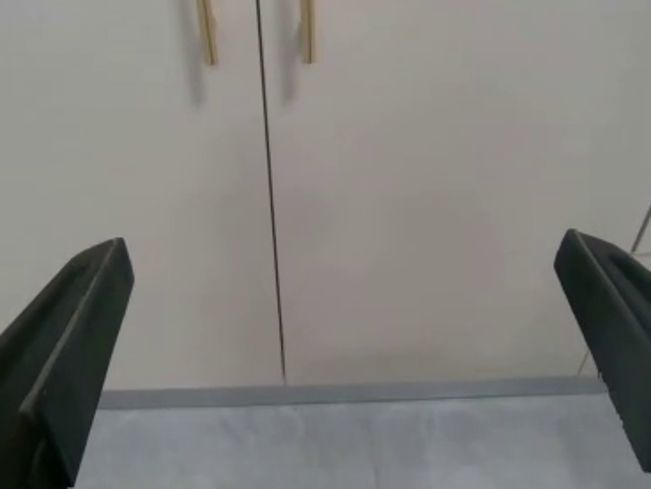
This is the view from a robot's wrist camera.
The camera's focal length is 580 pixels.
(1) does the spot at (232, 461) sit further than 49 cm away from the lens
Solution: yes
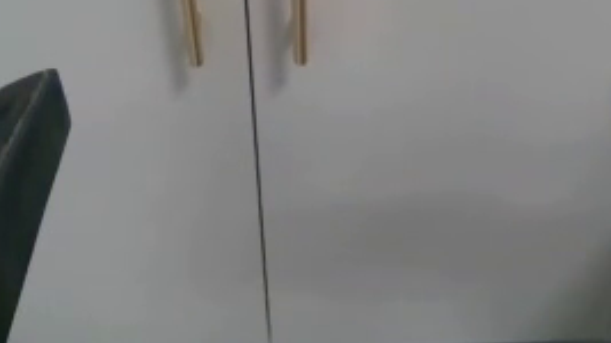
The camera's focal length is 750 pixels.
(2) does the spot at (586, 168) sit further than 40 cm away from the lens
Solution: yes
